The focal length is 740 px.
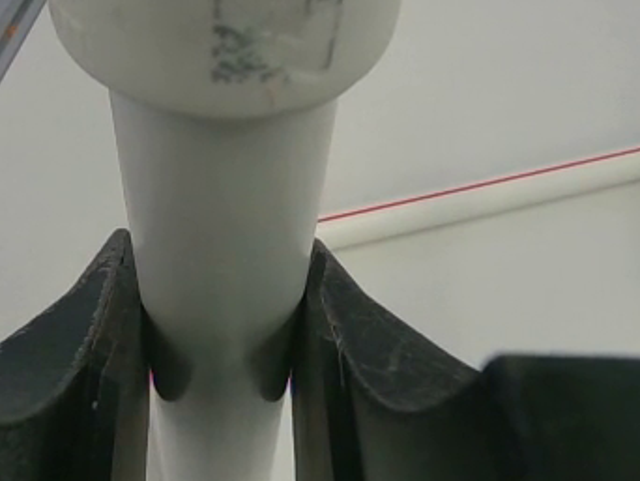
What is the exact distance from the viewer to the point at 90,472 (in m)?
0.08

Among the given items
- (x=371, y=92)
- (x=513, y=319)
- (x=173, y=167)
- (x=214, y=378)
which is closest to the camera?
(x=173, y=167)

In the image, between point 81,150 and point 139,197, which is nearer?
point 139,197

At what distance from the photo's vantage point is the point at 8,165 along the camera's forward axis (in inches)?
19.12

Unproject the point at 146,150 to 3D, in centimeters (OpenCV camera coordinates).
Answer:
(-2.0, -1.0, 8.2)

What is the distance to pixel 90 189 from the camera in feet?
1.58

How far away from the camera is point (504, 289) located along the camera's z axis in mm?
467

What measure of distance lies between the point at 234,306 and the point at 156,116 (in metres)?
0.04

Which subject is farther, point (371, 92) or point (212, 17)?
point (371, 92)

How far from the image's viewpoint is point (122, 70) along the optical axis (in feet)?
0.23

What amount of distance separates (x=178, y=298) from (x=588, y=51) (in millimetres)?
572

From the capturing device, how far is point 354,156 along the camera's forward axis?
519 millimetres

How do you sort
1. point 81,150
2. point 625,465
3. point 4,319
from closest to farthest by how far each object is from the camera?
point 625,465, point 4,319, point 81,150

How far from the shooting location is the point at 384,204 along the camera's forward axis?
1.554 feet

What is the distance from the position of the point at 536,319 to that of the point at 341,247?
12.2 centimetres

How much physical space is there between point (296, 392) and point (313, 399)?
0.02 m

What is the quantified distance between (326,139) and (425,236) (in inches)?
15.80

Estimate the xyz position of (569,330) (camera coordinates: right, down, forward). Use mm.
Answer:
(145, 51, 455)

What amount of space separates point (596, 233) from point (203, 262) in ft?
1.46

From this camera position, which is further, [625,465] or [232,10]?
[232,10]

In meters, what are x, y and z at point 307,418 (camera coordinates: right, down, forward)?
(-0.002, 0.025, 0.107)

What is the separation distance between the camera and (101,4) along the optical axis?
64mm

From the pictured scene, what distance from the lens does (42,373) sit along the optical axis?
0.08 m
